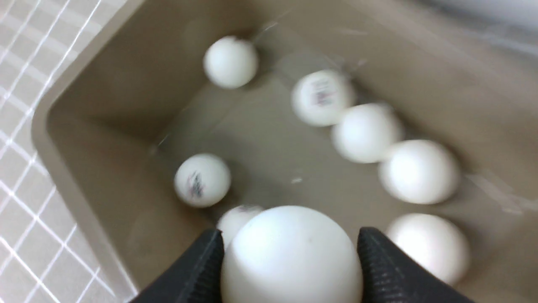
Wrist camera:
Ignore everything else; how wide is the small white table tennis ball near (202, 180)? 0.043 m
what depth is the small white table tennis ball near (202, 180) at 0.285 m
